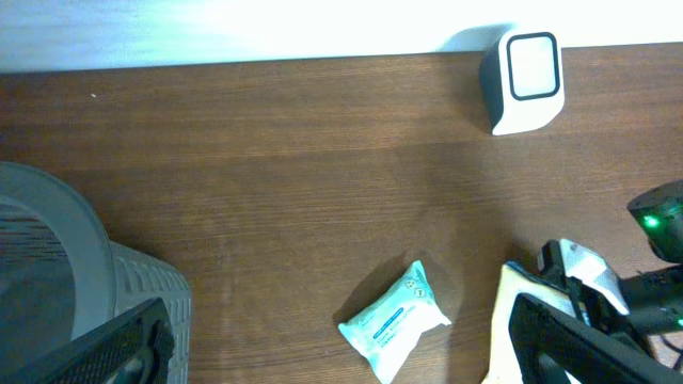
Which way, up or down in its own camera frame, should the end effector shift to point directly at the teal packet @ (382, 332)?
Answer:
down
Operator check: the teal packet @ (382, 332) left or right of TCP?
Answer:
right
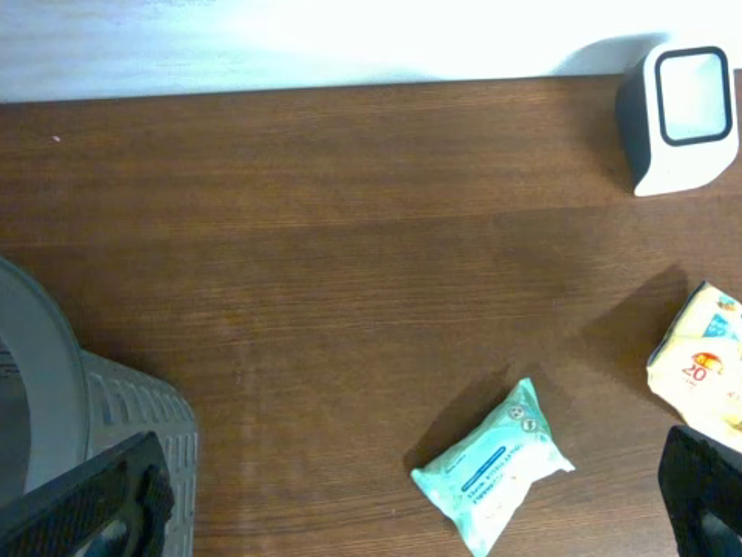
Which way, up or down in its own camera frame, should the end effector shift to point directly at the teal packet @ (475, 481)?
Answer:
down
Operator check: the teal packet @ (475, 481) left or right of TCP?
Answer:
right
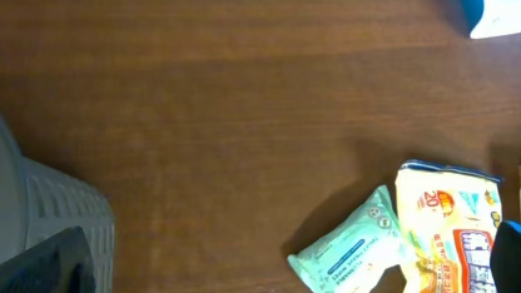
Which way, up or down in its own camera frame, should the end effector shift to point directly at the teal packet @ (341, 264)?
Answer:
down
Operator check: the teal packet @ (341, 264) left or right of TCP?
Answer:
right
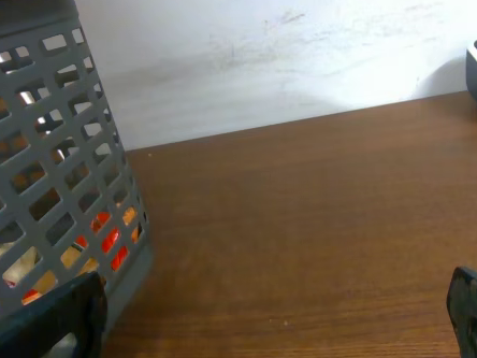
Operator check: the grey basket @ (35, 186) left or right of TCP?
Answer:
left
